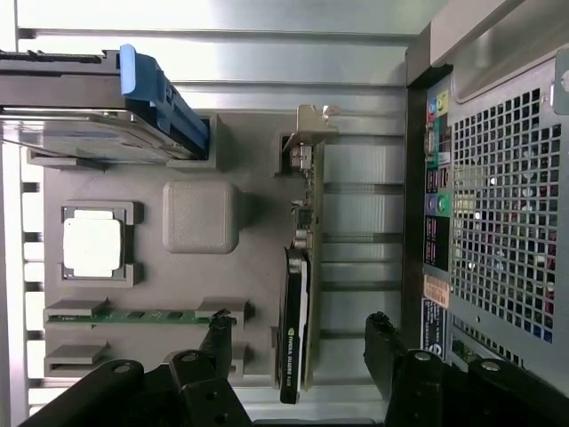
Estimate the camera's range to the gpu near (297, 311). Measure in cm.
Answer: 20.4
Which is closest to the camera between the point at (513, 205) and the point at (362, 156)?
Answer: point at (513, 205)
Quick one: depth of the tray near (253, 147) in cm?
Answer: 27.4
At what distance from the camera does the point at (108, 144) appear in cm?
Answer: 18.2
